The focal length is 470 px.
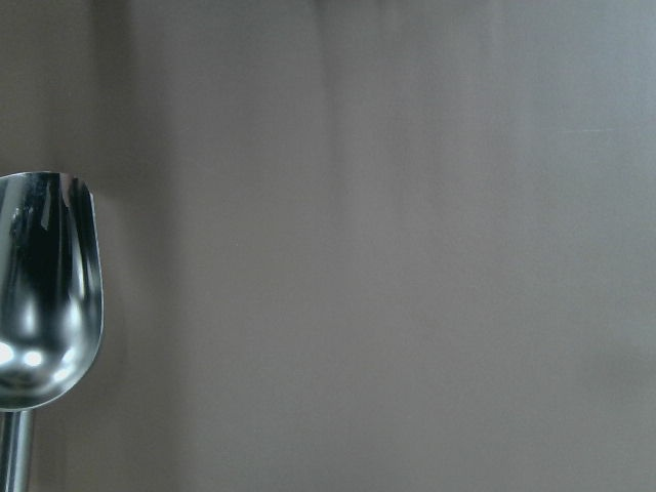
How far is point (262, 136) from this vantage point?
0.328 meters

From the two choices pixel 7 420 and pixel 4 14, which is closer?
pixel 7 420

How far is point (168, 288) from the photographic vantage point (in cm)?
32.9

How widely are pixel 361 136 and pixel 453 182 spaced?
75 mm

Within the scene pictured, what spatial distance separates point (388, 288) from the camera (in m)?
0.344

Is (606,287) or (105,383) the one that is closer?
(105,383)

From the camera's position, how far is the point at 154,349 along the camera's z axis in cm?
33.1

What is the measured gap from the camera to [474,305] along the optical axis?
0.351 meters

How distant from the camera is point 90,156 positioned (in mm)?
319

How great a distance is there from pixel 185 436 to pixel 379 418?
0.141m

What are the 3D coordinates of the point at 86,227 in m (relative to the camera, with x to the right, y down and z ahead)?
(-0.159, -0.011, 0.310)

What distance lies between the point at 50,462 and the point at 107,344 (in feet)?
0.304

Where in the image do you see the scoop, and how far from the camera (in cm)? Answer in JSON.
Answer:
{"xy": [40, 287], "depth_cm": 29.6}

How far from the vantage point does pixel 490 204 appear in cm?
34.6

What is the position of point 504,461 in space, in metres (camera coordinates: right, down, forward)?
(0.134, 0.166, 0.361)

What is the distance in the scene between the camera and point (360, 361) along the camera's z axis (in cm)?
34.6

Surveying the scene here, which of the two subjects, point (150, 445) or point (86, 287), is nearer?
point (86, 287)

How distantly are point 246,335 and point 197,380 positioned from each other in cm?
4.7
